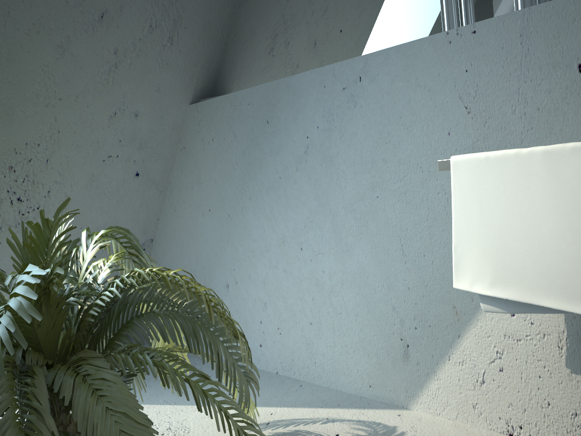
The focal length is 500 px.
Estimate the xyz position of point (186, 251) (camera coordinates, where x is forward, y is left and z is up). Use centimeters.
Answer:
(252, 52, -17)

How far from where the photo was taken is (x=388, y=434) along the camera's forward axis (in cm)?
163

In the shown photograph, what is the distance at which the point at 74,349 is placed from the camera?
1237 mm

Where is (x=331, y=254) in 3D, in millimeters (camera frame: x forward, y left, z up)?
(1888, -154, -137)

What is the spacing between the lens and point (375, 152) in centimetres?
168

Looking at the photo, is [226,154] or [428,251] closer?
[428,251]

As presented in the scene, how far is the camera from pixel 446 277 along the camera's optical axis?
62.5 inches

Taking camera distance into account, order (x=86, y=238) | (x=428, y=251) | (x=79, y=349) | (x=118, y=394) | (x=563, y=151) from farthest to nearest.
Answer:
(x=86, y=238) > (x=428, y=251) > (x=79, y=349) > (x=563, y=151) > (x=118, y=394)

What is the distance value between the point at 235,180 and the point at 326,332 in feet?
2.46

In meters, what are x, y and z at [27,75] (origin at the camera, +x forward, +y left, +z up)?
(1.73, 0.91, 0.49)

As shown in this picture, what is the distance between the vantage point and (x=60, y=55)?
1.77 m

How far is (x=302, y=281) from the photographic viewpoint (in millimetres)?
2013

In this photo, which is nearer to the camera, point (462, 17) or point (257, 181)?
point (462, 17)

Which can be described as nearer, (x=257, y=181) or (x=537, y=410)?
(x=537, y=410)

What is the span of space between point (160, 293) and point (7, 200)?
1.06 meters

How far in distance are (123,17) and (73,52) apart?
22 centimetres

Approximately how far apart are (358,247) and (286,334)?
0.57 meters

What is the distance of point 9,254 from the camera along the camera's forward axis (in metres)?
2.12

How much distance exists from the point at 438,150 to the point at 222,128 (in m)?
1.00

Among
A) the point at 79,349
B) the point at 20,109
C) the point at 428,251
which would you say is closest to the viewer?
the point at 79,349

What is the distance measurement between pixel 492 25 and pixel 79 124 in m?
1.52

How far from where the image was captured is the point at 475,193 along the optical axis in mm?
1269

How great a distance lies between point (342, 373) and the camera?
6.41ft
